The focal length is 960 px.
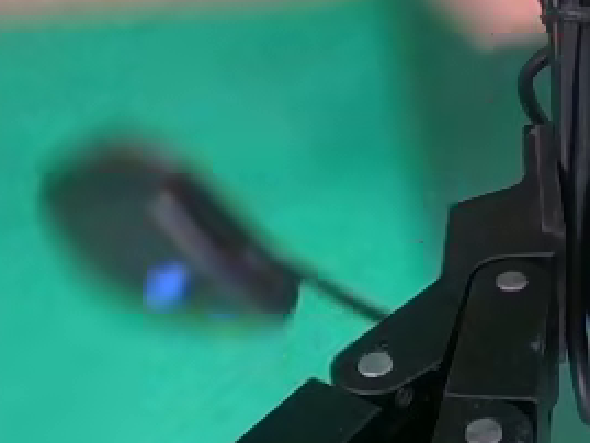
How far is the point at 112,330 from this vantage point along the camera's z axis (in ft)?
1.222

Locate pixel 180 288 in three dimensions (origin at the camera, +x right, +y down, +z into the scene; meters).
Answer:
(-0.040, 0.025, 0.382)

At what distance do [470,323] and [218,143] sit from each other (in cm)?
28.6

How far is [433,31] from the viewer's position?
1.378ft

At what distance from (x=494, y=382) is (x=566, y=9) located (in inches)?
2.39

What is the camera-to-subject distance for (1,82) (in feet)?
1.177

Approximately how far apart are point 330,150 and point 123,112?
8.2 cm

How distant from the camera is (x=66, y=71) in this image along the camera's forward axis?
14.42 inches

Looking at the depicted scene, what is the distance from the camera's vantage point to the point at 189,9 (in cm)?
38.2

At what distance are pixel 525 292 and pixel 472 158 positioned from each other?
1.061 ft

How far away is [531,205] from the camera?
13.3 centimetres

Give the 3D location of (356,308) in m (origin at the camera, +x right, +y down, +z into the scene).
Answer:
(0.027, 0.036, 0.409)

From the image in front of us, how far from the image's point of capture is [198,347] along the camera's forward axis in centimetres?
38.4

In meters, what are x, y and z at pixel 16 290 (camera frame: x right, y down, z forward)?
(-0.092, 0.023, 0.361)

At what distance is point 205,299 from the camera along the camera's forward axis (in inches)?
15.14

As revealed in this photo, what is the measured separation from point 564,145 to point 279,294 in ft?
0.863

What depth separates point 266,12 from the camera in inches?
15.46

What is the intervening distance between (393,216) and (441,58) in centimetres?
7.4
